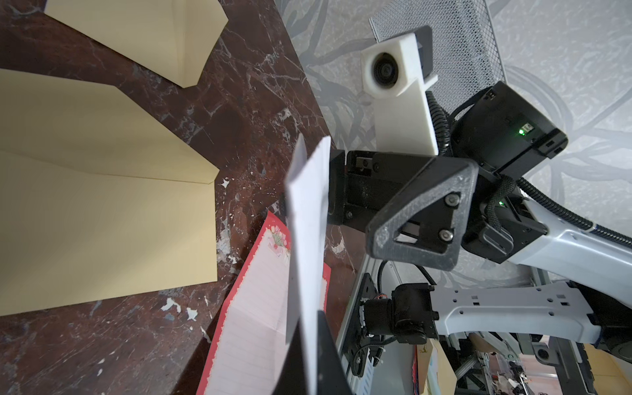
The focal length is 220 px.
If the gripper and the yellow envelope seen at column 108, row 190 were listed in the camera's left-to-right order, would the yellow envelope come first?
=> Yes.
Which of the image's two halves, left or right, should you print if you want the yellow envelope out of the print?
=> Right.
